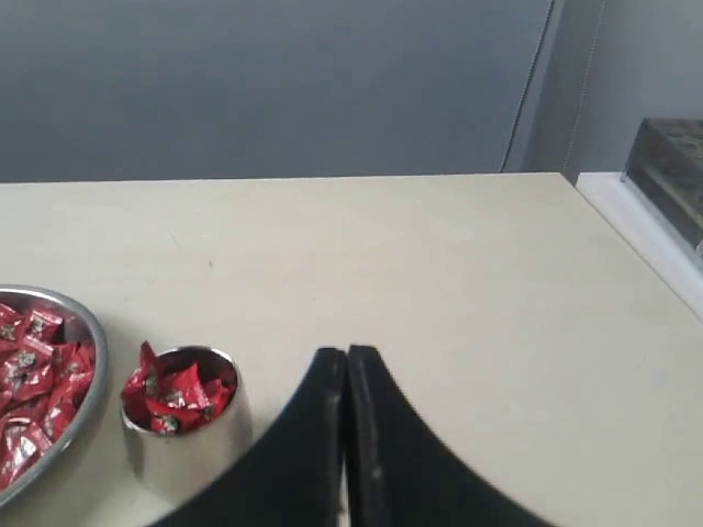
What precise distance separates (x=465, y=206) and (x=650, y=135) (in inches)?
8.41

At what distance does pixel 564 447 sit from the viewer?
372 mm

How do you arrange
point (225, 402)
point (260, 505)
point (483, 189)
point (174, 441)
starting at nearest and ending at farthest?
point (260, 505) → point (174, 441) → point (225, 402) → point (483, 189)

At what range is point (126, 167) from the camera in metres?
0.93

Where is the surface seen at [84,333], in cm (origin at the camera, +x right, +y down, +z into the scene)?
(-19.9, 6.9, 41.0)

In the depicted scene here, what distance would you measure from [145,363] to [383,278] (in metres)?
0.26

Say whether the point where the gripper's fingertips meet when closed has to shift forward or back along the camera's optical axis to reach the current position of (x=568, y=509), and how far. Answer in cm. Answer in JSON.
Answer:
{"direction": "forward", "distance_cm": 21.5}

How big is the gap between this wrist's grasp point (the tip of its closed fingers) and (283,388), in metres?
0.30

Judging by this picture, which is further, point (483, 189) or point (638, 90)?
point (638, 90)

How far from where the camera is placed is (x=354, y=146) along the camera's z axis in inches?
38.22

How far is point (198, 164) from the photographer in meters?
0.95

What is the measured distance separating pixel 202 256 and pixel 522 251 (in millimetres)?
327

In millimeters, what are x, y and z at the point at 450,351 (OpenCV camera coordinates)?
(82, 91, 442)

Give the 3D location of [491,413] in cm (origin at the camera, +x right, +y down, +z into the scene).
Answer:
(10.2, 12.5, 39.3)

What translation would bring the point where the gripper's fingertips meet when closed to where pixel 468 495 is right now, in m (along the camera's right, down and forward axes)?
(0.015, -0.002, -0.055)

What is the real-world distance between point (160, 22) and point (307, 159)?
31.5 cm

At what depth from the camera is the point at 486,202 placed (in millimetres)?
646

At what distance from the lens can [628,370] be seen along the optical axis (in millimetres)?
432

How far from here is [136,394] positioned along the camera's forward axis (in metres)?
0.29

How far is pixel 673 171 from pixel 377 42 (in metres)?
0.49

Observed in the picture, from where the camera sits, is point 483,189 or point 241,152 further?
point 241,152

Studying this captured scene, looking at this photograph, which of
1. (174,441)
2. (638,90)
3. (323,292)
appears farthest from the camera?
(638,90)

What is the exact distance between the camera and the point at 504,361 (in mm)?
436

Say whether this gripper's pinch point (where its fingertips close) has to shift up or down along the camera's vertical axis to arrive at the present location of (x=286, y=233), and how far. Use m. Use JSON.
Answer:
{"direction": "up", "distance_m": 0.040}

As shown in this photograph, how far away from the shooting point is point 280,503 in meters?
0.06

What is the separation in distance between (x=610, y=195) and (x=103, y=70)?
29.10 inches

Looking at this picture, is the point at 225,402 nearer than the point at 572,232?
Yes
